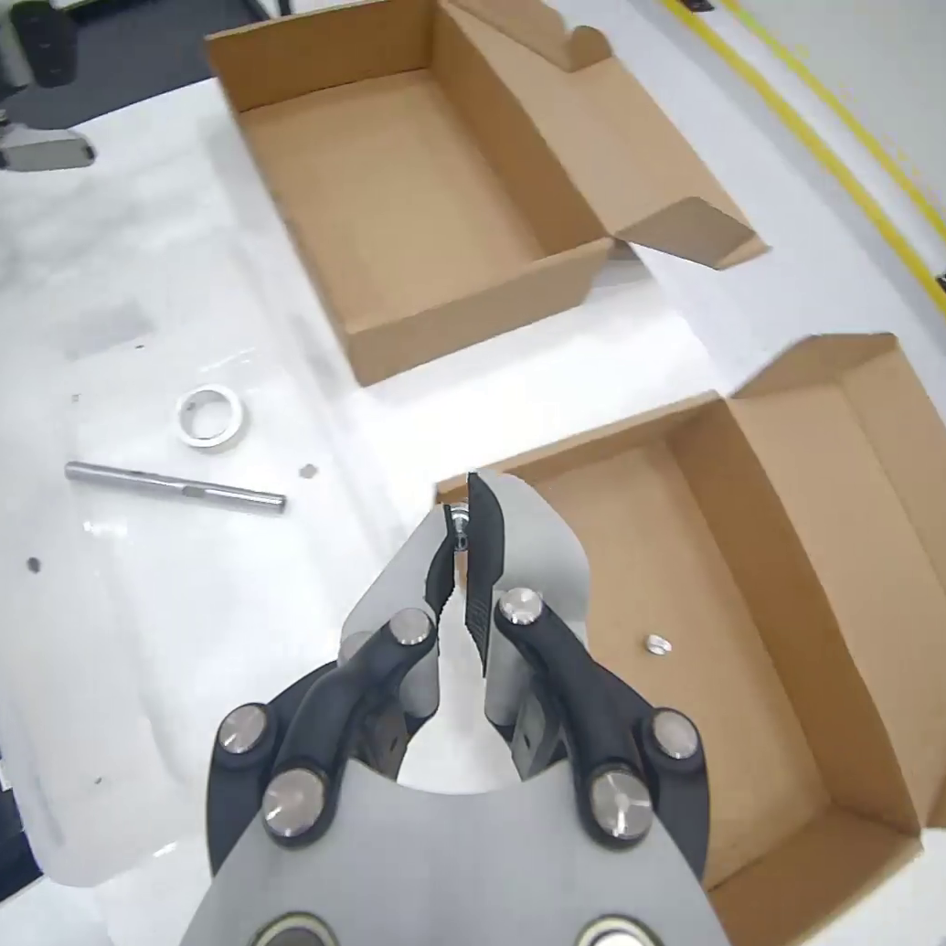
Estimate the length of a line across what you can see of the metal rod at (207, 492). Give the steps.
Physical size ≈ 16.0 cm
Opposite edges: (65, 469), (285, 505)
Size in the image = √((285 - 65)² + (505 - 469)²) = 223 px
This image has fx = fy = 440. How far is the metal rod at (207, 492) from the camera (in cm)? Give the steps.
Depth = focal length × physical size / size in the image = 440 × 16.0 / 223 = 31.6 cm
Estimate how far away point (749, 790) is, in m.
0.301
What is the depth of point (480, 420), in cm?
35.3
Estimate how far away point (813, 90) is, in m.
1.298
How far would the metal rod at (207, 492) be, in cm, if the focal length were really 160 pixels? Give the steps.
Depth = focal length × physical size / size in the image = 160 × 16.0 / 223 = 11.5 cm
